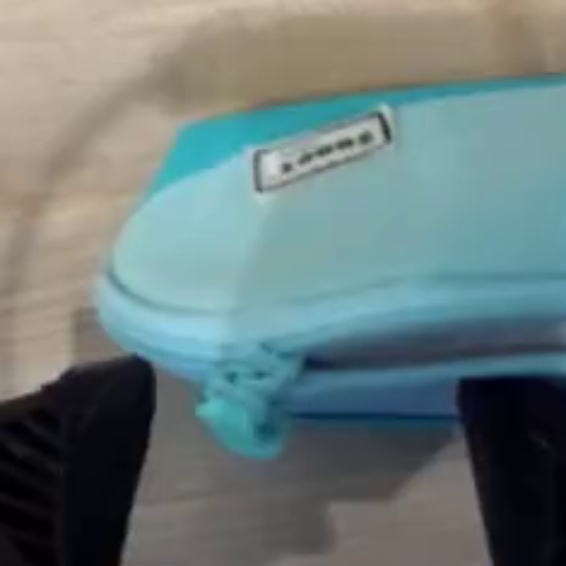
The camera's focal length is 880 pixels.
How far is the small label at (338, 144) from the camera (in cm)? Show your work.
Real span ~ 3.4 cm
Endpoints: (256, 174), (390, 126)
Span in pixels = sqrt((390 - 256)**2 + (174 - 126)**2) = 142 px
Depth = focal length * real span / span in pixels = 880 * 3.4 / 142 = 21.1 cm
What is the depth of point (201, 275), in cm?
20.2
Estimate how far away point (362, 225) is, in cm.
19.8
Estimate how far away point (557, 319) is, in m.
0.185
